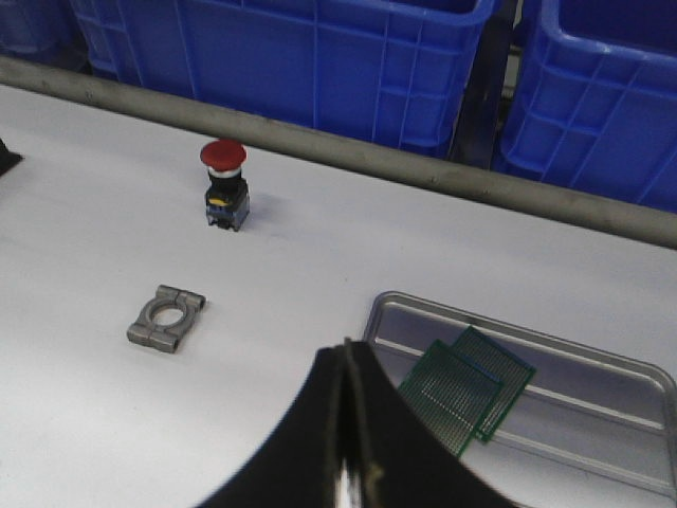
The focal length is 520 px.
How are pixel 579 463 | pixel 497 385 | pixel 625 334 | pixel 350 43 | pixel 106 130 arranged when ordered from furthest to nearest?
pixel 106 130, pixel 350 43, pixel 625 334, pixel 497 385, pixel 579 463

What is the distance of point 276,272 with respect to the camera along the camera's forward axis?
0.45 metres

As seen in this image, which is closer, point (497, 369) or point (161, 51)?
point (497, 369)

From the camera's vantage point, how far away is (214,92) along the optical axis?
22.01 inches

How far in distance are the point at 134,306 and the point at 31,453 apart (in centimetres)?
12.2

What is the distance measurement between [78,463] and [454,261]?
12.91 inches

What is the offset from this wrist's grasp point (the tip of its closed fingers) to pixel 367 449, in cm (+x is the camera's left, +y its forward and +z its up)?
(-0.3, -4.3, 0.2)

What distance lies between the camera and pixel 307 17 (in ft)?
1.49

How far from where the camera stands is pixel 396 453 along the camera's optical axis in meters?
0.07

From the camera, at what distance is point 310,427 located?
0.08 m

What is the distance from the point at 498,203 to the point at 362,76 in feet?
0.63

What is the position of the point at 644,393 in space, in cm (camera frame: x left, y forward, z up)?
(-22.4, 38.8, -11.2)

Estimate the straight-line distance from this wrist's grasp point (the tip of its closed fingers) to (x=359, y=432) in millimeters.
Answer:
36

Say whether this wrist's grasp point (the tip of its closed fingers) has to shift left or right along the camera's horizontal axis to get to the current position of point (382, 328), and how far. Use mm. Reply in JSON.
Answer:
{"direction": "right", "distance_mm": 31}

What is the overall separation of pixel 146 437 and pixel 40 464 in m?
0.06

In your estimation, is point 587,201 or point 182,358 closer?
point 182,358

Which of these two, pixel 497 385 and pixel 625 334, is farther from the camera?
pixel 625 334

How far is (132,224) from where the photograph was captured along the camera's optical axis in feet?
1.57

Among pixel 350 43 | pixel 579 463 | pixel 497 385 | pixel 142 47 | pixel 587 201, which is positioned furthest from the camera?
pixel 142 47

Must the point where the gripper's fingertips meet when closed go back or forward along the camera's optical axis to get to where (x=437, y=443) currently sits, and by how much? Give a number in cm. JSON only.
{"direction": "back", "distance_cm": 4.1}

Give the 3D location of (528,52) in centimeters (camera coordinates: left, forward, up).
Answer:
(-16.3, 45.8, 16.7)

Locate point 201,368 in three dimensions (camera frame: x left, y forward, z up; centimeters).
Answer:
(10.3, 37.9, -9.2)

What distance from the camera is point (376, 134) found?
53.6cm

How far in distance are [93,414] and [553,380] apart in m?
0.33

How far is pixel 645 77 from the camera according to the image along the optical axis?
15.77 inches

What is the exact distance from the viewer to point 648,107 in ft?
1.38

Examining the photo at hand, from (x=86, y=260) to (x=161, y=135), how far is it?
0.621ft
